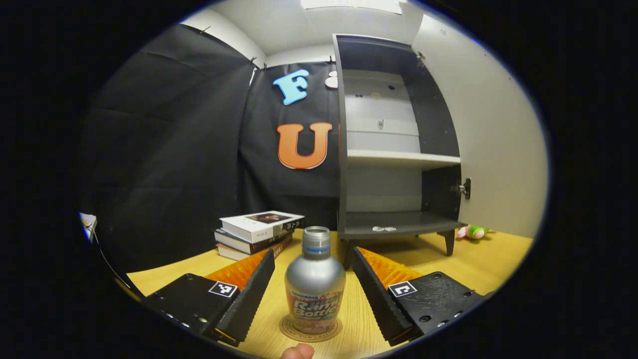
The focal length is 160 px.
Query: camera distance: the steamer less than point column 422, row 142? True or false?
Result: I can't find the steamer in this picture.
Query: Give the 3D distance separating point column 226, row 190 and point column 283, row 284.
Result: Roughly 26.9 inches.
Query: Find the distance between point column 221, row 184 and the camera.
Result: Roughly 29.5 inches.
